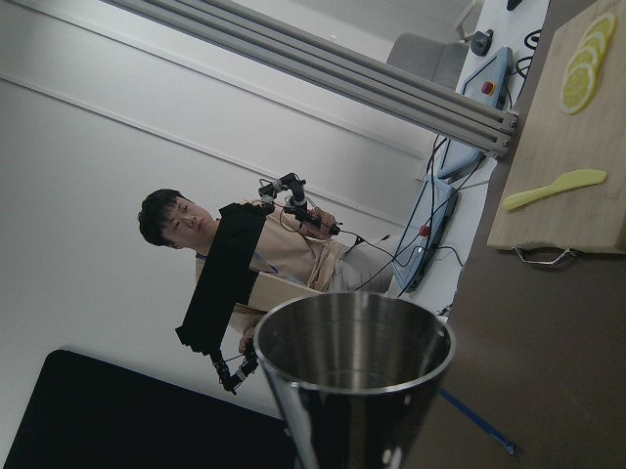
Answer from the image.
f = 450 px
does pixel x=113, y=79 sit closer to the lens than pixel x=554, y=448 does
(A) Yes
(B) No
B
depth of pixel x=21, y=159
(A) 8.0 ft
(B) 5.2 ft
A
Does pixel x=470, y=158 fall at a range of less than 6 ft from the camera?
(A) Yes
(B) No
A
How far into the scene is pixel x=245, y=106, counting from the camera?
(A) 8.6 ft
(B) 17.9 ft
(C) 4.1 ft
A
does the camera sit more than 10 ft from pixel x=201, y=287
(A) No
(B) Yes
A
Please tell me the depth of pixel x=608, y=191 as seen from the camera.
(A) 2.4 ft
(B) 4.1 ft
(C) 1.4 ft
C
I'd like to know the distance between pixel x=608, y=191 and pixel x=245, y=106.
(A) 4.4 ft
(B) 7.9 ft
B
